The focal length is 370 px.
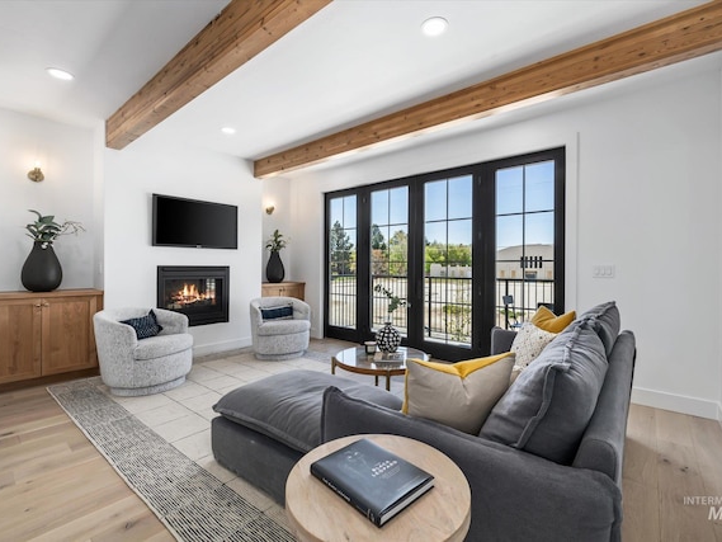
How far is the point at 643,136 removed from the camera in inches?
121

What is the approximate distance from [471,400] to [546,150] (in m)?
3.27

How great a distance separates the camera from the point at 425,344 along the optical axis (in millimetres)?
4673

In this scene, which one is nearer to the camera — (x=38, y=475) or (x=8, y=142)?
(x=38, y=475)

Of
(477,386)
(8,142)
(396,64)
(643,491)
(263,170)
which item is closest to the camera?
(477,386)

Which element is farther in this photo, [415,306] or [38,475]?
[415,306]

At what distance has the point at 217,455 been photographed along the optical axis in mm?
2165

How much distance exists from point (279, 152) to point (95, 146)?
207 centimetres

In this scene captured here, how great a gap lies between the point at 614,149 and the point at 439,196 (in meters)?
1.84

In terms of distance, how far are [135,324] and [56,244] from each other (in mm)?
1453

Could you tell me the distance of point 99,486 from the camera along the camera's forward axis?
1994mm

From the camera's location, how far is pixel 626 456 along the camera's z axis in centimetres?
231

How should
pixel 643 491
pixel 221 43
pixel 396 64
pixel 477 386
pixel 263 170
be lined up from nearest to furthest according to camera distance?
pixel 477 386
pixel 643 491
pixel 221 43
pixel 396 64
pixel 263 170

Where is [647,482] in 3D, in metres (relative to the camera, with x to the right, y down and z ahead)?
(1.59, 1.17, 2.00)

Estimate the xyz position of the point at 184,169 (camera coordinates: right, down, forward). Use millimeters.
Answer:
(-2227, -1286, 4737)

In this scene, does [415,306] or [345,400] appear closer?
[345,400]

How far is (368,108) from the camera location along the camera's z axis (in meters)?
3.58

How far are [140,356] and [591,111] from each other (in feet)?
15.0

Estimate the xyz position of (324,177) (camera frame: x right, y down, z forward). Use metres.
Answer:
(-0.57, -1.47, 5.80)

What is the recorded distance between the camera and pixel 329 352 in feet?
16.3

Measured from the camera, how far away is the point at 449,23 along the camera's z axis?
7.48 feet

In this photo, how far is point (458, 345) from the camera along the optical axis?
434cm

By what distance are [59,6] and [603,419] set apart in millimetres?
3437
